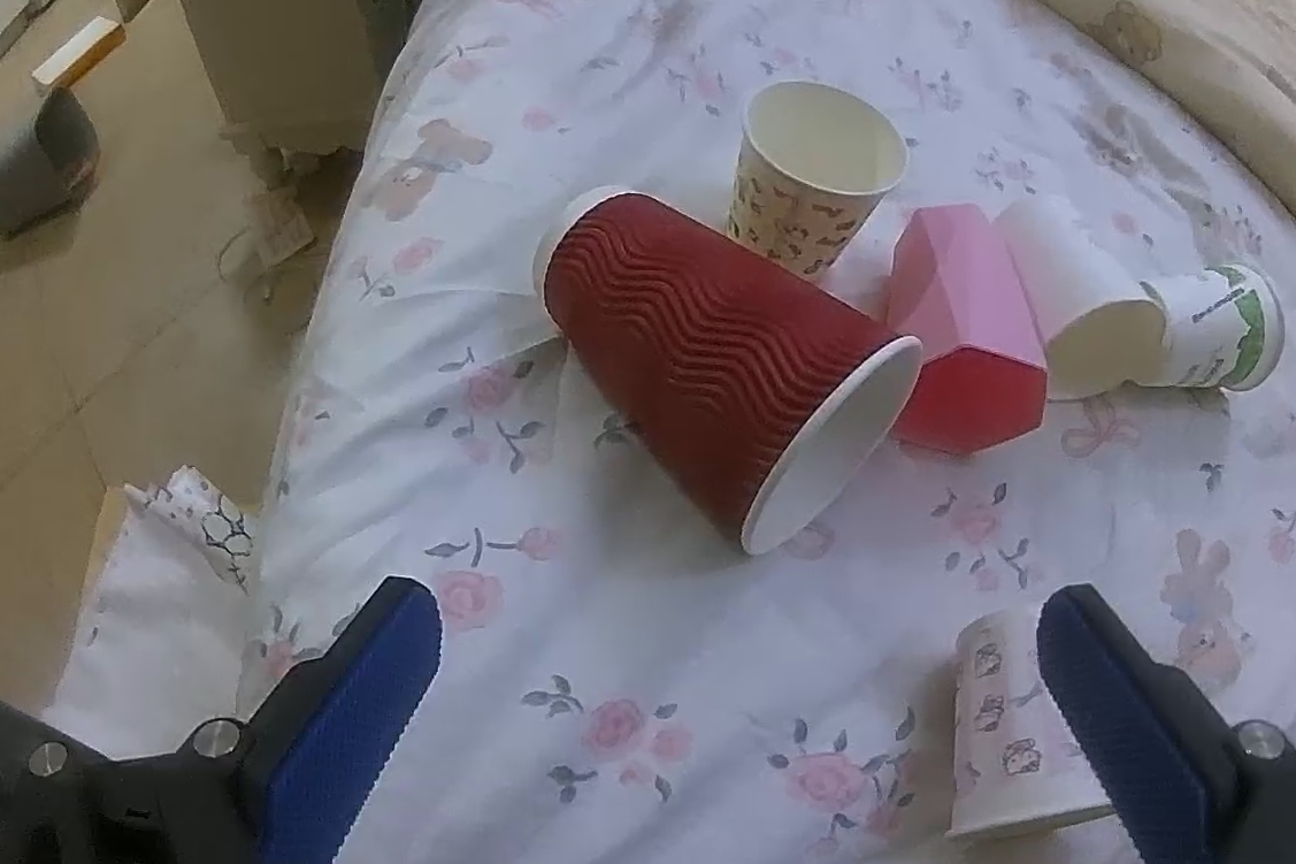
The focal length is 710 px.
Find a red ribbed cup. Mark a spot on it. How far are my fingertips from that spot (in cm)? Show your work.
Where the fingertips would meet: at (735, 570), depth ~ 13.1 cm
Red ribbed cup: at (761, 390), depth ~ 19.4 cm
Forward = object depth - fingertip depth = 19.4 - 13.1 = 6.3 cm
Right of the fingertips ~ 0.7 cm
Down from the fingertips ~ -3.3 cm
Straight-line distance = sqrt(forward**2 + right**2 + down**2) = sqrt(6.3**2 + 0.7**2 + (-3.3)**2) = 7.1 cm
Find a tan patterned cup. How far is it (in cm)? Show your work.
Position in the image: (819, 157)
Opposite edges: (744, 137), (871, 211)
Apparent size = sqrt((871 - 744)**2 + (211 - 137)**2) = 147 px
True size ~ 5.6 cm
Depth = focal length * true size / apparent size = 710 * 5.6 / 147 = 27.0 cm
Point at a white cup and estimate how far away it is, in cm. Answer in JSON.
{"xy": [1022, 770], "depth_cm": 17.1}
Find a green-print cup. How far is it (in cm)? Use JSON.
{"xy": [1227, 334], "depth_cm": 27.7}
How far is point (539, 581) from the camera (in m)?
0.213
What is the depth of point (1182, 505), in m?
0.284
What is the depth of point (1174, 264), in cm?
37.8
